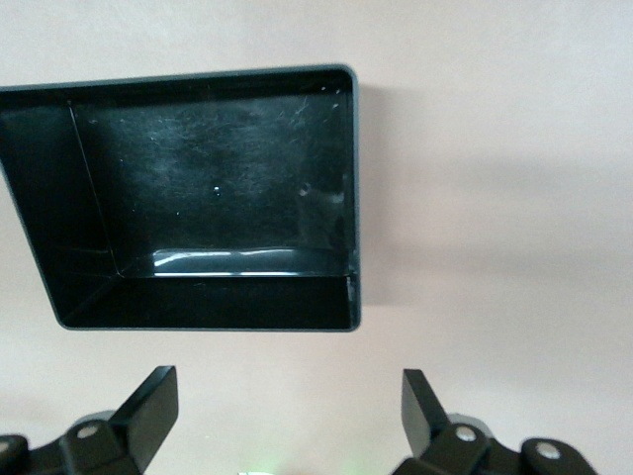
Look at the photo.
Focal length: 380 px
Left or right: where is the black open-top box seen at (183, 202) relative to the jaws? left
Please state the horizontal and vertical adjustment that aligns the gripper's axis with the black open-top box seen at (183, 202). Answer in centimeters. left 14.1, up 6.9
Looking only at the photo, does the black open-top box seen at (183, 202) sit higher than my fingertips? yes
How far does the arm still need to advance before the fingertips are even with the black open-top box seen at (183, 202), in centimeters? 28.2
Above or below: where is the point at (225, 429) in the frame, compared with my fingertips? below
